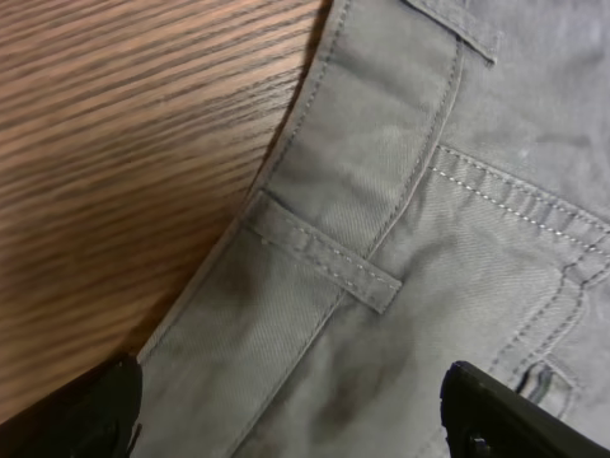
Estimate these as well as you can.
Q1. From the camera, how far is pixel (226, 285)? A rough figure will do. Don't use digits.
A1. Five inches.

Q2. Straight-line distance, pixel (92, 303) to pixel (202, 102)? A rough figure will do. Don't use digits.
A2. Three inches.

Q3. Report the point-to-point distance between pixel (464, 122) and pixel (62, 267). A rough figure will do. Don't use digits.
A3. Five inches.

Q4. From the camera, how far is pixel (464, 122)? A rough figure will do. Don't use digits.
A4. Five inches.

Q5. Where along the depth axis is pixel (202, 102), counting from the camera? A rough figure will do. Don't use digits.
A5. Five inches.

